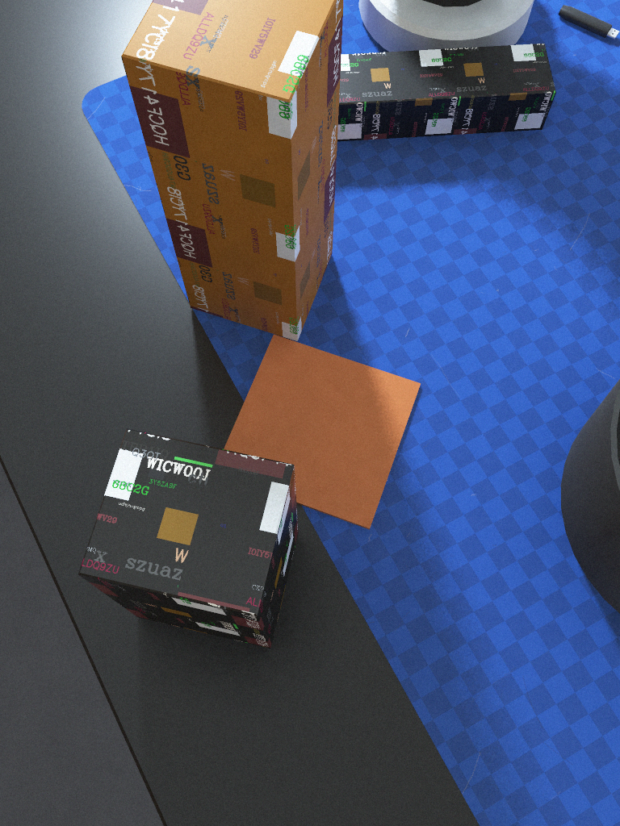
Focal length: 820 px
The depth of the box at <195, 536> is 0.35 meters.
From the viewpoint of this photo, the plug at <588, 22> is 0.62 meters away.
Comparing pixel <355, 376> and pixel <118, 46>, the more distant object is pixel <118, 46>.
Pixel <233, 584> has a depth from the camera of 0.34 meters.
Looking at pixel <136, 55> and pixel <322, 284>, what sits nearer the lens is pixel <136, 55>.
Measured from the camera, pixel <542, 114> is 0.57 meters away.
